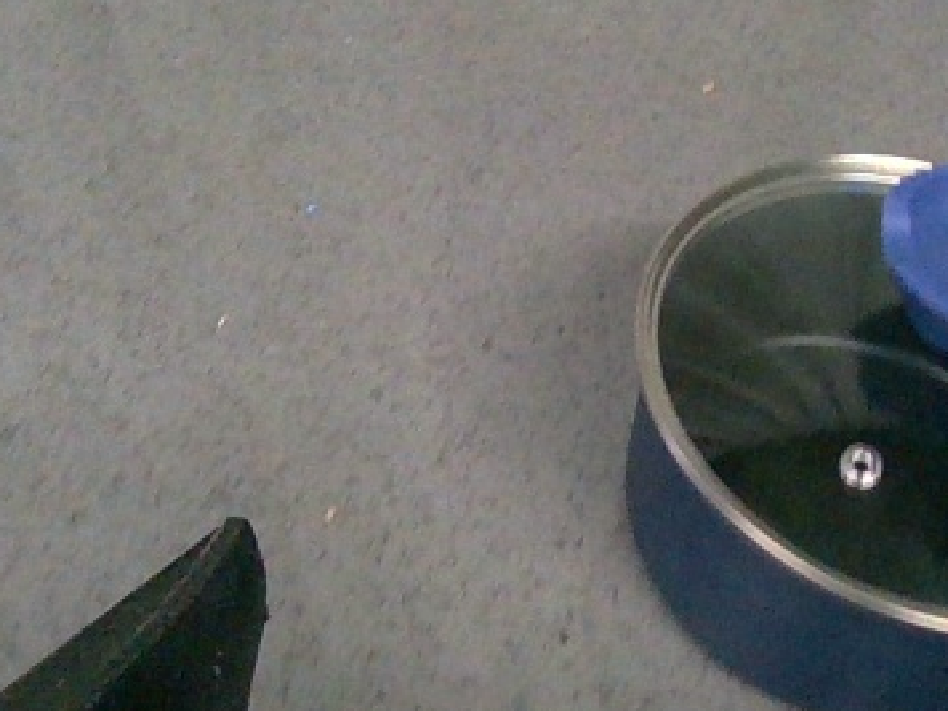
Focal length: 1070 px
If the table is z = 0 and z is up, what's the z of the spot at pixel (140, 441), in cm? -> 0.0
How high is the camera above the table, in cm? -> 30.3
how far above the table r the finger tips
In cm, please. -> 21.5
